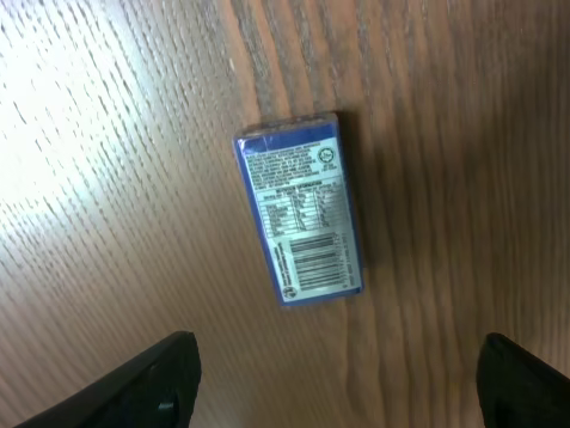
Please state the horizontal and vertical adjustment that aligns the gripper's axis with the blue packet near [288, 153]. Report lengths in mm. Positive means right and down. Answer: [-16, -30]
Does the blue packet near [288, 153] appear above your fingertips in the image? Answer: yes
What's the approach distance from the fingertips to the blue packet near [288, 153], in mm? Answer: 66
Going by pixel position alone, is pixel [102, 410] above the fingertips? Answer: no
